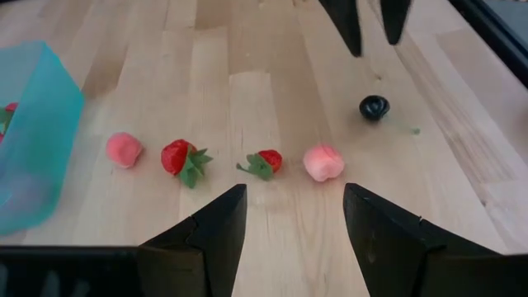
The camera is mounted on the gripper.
Q1. By how much should the gripper move forward to bring its tips level with the container at pixel column 37, row 83?
A1. 15.7 cm.

Q2. By how much should the gripper move forward to bring its tips level with the strawberry at pixel column 265, row 161?
A2. 10.3 cm.

Q3. By how much should the gripper move forward to bring its tips level with the pink fruit at pixel column 323, row 162?
A3. 9.3 cm.

Q4. Can you confirm the jaws are lined up with the pink fruit at pixel column 323, row 162 to within 2 cm? True or false?
A4. False.

